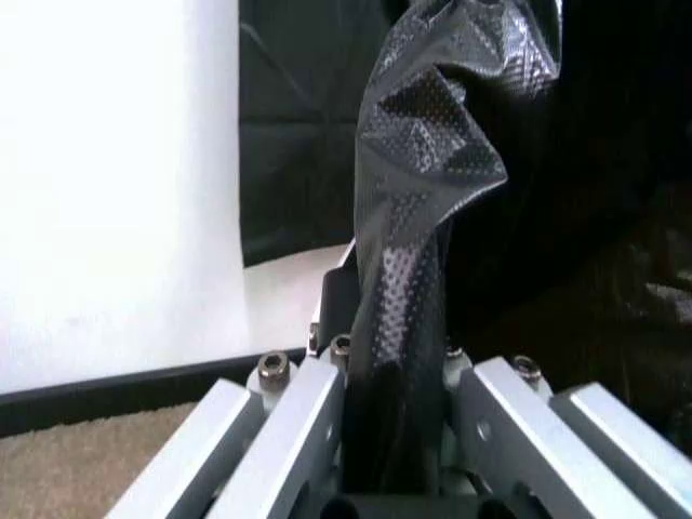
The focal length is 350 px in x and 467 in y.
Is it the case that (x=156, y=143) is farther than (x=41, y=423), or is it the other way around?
(x=41, y=423)

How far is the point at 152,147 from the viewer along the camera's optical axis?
0.349 m

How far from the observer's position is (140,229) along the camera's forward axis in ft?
1.239

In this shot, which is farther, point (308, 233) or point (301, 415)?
point (308, 233)

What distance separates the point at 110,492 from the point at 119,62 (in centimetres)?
35.7

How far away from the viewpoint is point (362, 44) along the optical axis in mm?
336

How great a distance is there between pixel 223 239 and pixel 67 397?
24.8 centimetres

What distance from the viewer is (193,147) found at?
1.189 feet

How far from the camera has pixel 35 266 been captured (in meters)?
0.356

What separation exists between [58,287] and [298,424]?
422 millimetres

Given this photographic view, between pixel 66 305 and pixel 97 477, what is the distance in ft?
0.525

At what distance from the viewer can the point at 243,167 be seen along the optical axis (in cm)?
33.7

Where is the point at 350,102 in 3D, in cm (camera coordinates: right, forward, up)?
(0.8, 35.4, 12.1)

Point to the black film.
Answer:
[433,142]

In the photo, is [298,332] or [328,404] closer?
[328,404]

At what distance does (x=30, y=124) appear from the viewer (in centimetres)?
30.8

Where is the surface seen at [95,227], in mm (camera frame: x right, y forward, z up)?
(-258, 361, 27)

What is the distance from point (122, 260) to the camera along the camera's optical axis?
385 millimetres
